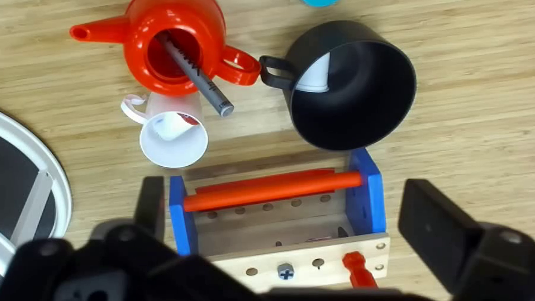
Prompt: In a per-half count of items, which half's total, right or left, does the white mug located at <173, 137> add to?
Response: Left

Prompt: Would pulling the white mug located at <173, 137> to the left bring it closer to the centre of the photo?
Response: No

